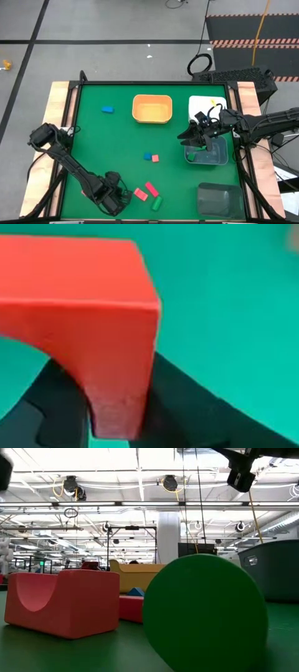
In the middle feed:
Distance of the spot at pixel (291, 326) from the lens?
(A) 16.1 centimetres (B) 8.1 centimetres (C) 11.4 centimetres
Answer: A
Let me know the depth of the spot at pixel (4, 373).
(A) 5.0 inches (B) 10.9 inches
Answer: A
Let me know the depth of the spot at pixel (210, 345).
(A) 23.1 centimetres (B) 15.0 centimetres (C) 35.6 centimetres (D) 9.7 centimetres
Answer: B
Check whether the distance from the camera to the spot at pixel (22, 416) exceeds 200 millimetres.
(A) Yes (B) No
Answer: B
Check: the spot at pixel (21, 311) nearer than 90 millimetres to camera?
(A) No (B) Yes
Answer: B
